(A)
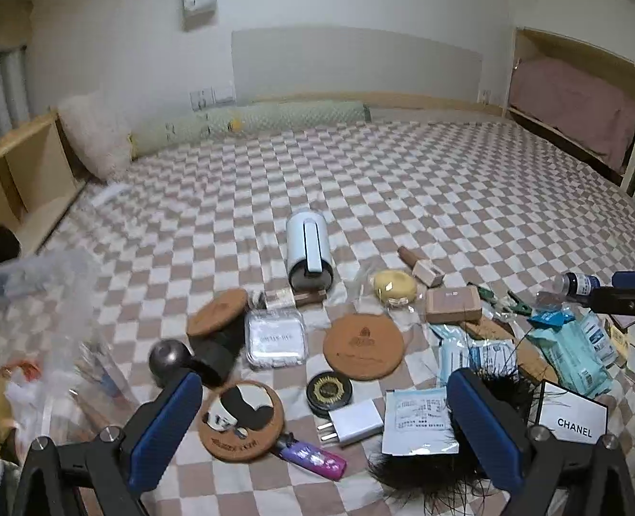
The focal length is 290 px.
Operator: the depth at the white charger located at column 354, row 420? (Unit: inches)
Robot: 9.7 in.
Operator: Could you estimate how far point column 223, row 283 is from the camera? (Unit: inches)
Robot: 17.0 in.
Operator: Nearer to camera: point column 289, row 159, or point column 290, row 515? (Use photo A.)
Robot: Point column 290, row 515.
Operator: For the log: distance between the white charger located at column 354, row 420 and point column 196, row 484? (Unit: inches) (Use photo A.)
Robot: 6.8 in.
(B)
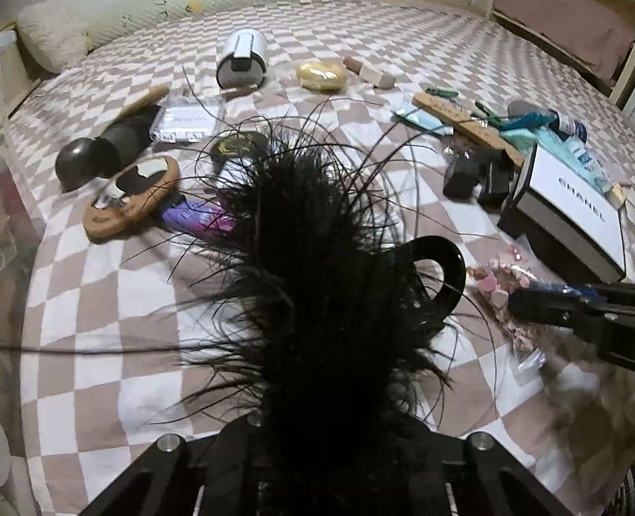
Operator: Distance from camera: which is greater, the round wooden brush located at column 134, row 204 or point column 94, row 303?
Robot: The round wooden brush located at column 134, row 204.
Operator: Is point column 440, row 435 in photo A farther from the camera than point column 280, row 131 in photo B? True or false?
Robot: False.
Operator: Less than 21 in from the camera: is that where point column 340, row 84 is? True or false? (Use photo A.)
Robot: False.
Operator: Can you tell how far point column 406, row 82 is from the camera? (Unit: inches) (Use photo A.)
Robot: 42.9 in.
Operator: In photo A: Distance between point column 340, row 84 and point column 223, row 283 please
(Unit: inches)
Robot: 39.5 in.
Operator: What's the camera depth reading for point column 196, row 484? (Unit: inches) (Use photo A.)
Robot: 8.1 in.
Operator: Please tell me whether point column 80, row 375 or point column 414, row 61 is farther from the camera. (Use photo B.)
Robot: Point column 414, row 61.
